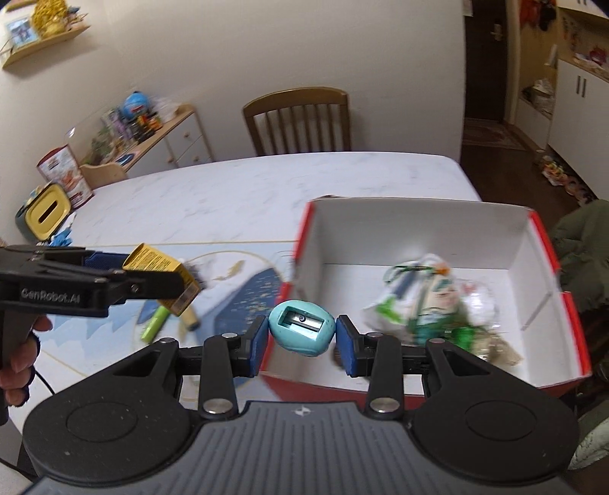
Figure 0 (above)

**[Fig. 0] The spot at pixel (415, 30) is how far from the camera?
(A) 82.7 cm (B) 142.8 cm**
(A) 82.7 cm

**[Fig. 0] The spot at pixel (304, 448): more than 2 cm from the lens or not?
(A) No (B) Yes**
(B) Yes

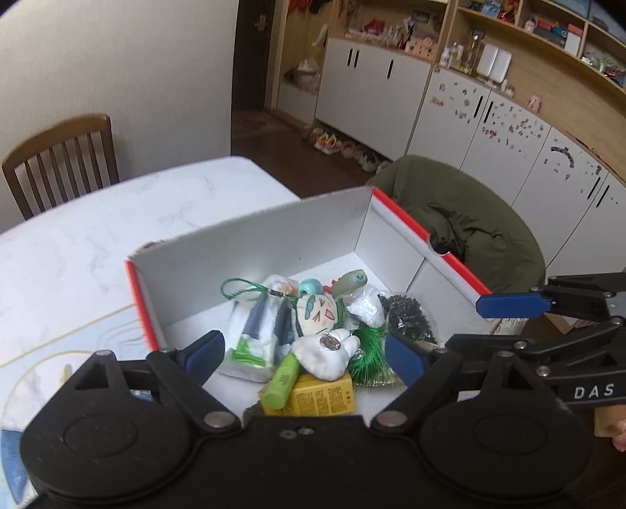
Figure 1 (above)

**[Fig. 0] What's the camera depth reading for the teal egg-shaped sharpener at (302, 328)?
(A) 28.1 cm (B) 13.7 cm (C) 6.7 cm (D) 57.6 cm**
(B) 13.7 cm

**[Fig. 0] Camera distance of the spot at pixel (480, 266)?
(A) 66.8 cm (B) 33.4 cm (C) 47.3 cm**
(B) 33.4 cm

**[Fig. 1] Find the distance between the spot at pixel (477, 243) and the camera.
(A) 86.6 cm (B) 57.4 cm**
(B) 57.4 cm

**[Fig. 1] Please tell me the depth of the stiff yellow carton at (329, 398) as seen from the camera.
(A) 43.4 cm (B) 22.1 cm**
(B) 22.1 cm

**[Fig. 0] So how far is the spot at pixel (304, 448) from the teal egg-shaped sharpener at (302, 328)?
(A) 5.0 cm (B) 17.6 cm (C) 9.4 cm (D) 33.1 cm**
(C) 9.4 cm

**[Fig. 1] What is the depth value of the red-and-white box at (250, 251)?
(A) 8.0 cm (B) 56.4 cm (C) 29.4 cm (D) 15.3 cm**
(C) 29.4 cm

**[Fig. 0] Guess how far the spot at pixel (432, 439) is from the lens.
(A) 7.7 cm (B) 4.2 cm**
(B) 4.2 cm

